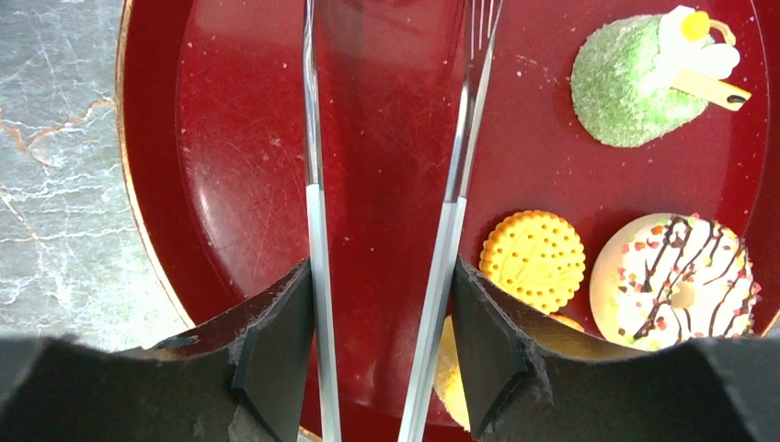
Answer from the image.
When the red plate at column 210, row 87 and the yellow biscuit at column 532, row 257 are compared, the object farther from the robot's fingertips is the red plate.
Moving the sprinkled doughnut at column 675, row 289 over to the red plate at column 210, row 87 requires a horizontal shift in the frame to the left.
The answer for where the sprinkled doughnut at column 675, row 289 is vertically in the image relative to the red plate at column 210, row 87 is down.
